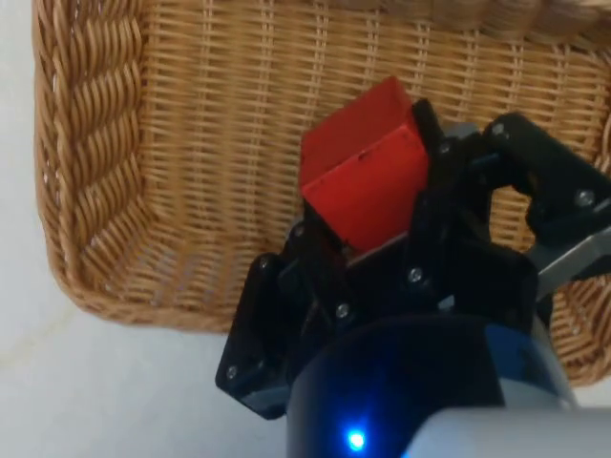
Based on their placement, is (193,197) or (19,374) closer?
(193,197)

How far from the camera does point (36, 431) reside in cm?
38.6

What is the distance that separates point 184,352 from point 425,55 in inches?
8.81

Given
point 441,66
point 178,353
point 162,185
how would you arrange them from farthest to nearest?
point 178,353, point 162,185, point 441,66

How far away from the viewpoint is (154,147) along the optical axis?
305mm

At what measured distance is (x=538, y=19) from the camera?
0.847 ft

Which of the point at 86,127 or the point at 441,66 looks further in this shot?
the point at 441,66

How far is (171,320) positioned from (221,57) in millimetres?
133

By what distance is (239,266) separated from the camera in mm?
313

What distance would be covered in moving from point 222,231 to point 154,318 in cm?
6.2

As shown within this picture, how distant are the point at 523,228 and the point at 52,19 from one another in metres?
0.253

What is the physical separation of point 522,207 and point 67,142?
233 millimetres

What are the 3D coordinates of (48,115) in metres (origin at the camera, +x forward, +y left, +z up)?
(0.250, 0.111, 0.053)

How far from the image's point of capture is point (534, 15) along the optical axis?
0.831ft

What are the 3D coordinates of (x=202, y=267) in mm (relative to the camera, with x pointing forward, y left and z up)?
(312, 56, -15)

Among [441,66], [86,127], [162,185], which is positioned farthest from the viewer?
[162,185]

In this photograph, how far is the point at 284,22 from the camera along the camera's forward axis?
0.284 m

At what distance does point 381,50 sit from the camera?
289mm

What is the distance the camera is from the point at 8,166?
0.318 m

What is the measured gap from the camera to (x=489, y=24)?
273mm

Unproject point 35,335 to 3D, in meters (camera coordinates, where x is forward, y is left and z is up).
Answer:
(0.358, 0.166, -0.059)

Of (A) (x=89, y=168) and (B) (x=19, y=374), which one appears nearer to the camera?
(A) (x=89, y=168)
